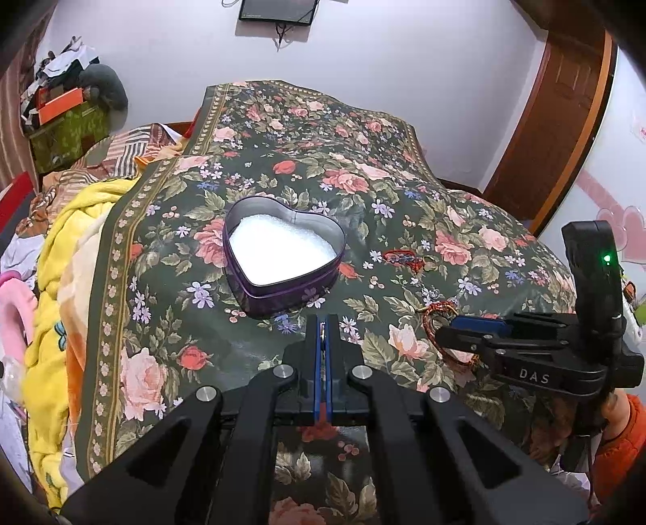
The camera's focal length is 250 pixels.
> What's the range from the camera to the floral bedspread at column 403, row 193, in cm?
31.1 centimetres, roughly.
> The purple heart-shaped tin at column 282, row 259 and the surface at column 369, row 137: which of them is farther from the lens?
I'd go with the surface at column 369, row 137.
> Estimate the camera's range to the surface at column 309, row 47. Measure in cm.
I'd estimate 102.5 centimetres.
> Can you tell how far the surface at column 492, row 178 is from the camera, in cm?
The depth is 182.4 centimetres.
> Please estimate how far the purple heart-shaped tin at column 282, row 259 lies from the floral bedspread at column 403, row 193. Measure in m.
About 0.207 metres, straight-line.
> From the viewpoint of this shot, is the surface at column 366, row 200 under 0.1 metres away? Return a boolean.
false
